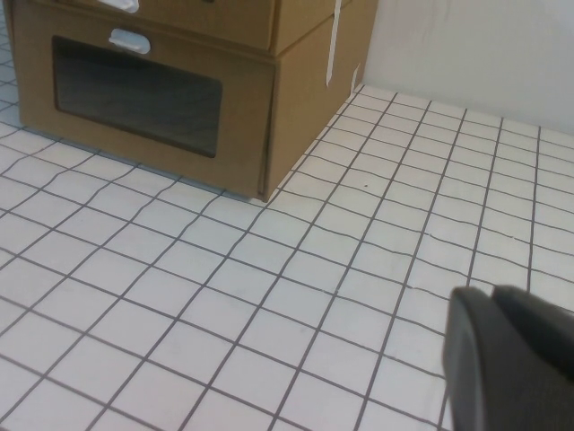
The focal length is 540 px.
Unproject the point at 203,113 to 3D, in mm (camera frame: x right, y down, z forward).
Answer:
(-68, -95, 479)

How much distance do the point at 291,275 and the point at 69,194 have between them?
0.712ft

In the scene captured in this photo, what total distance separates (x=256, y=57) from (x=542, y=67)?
0.420 meters

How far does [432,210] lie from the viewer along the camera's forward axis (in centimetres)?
53.0

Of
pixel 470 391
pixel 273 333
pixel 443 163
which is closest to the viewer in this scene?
pixel 470 391

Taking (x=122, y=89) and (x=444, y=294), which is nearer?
(x=444, y=294)

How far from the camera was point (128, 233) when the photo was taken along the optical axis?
0.456 metres

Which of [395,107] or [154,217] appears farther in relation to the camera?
[395,107]

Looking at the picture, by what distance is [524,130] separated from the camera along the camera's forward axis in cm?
69.1

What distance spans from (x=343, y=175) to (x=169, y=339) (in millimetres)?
271

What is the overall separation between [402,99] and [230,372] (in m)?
0.499

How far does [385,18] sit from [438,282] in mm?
407

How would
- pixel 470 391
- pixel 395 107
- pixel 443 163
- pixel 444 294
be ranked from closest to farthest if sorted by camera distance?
pixel 470 391
pixel 444 294
pixel 443 163
pixel 395 107

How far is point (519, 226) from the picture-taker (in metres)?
0.522

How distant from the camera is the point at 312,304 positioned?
0.412 meters

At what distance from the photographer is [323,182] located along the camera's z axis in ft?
1.802

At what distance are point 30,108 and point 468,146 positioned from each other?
486mm

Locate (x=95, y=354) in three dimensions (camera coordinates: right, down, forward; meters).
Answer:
(-0.121, 0.087, 0.358)

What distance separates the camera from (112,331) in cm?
37.4

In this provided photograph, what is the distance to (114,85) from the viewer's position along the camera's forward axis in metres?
0.505

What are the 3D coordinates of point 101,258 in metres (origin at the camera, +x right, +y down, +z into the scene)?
(-0.140, 0.029, 0.430)

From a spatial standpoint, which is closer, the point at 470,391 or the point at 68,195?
the point at 470,391

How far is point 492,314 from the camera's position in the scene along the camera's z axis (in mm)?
92
